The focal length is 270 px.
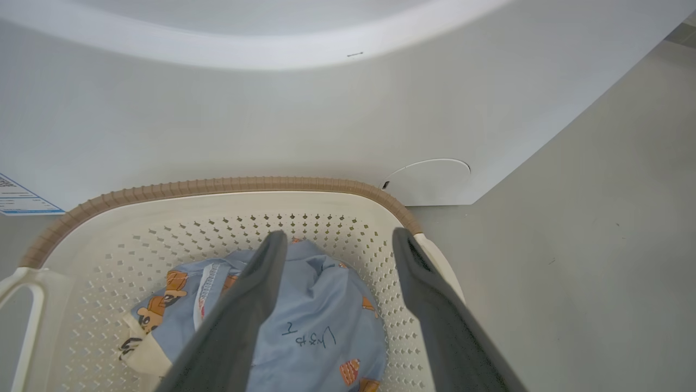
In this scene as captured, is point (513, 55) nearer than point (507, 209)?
Yes

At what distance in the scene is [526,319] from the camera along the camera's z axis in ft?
1.12

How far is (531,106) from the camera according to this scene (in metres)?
0.22

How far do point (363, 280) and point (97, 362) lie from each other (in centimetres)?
24.0

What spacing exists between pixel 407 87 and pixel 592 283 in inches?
17.23

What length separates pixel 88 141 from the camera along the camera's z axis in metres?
0.19

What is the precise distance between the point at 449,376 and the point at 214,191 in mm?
214

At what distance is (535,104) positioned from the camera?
0.21m

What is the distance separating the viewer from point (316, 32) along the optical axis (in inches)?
6.26

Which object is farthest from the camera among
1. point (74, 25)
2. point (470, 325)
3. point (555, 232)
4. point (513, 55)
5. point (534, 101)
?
point (555, 232)

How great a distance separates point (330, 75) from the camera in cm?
17.0

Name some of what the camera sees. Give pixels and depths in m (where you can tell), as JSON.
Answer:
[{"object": "blue label", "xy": [19, 197]}, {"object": "basket", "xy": [228, 187], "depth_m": 0.227}, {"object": "clothes", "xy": [321, 326], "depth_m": 0.219}]

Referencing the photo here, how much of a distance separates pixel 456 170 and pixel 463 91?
12.1 centimetres

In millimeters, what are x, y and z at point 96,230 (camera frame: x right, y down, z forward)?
(-190, 31, 195)

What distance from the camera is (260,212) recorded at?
0.817 feet

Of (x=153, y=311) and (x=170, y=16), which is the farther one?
(x=153, y=311)

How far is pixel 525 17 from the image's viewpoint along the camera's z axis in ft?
0.49

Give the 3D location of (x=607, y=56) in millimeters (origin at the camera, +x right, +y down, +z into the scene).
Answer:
(182, -93, 177)
